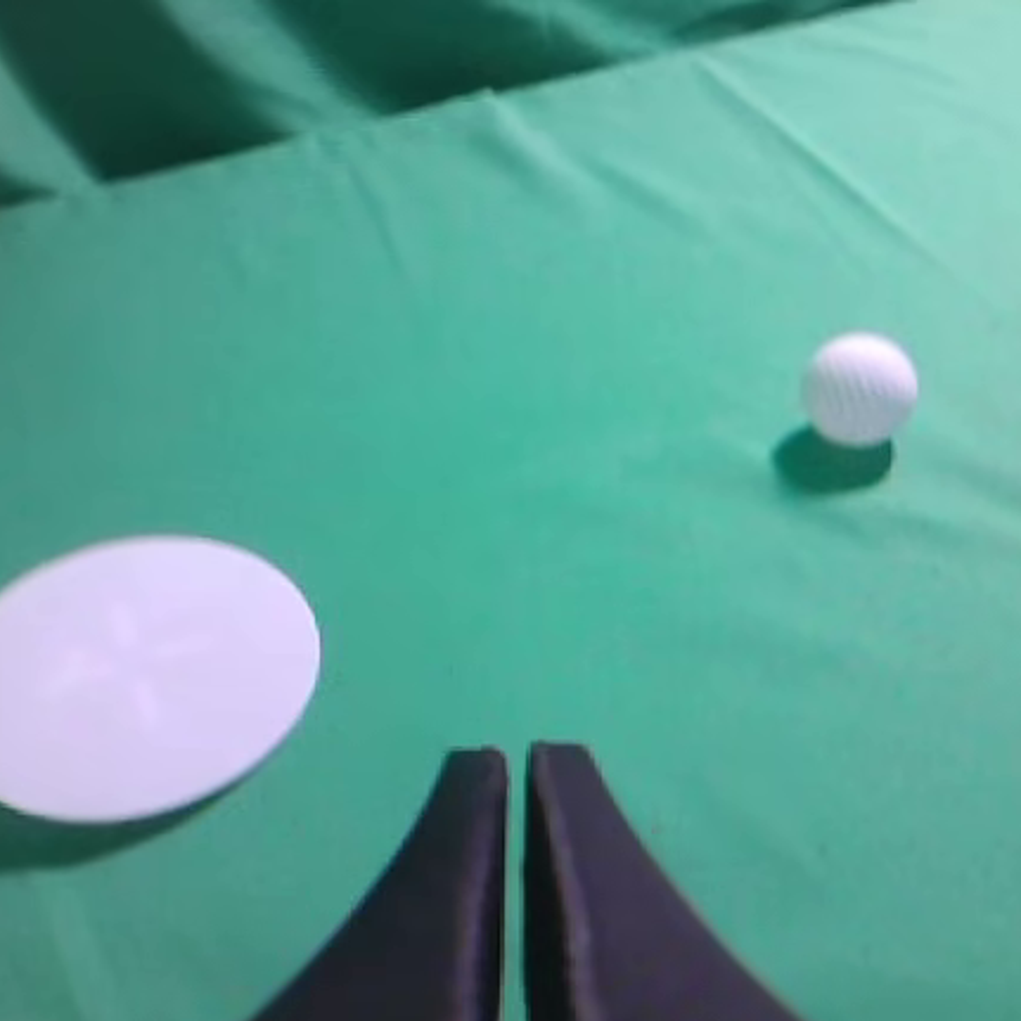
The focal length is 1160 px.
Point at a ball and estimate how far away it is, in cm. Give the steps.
Location: (861, 377)
Opposite edges: (861, 332), (861, 446)
Span in pixels = 446 - 332 = 114 px
True span ≈ 4.1 cm
Depth = focal length · true span / span in pixels = 1160 · 4.1 / 114 = 41.7 cm
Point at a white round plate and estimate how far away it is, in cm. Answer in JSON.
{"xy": [129, 676], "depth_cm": 38.2}
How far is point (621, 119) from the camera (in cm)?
67.4
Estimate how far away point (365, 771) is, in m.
0.352
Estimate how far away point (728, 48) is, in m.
0.732
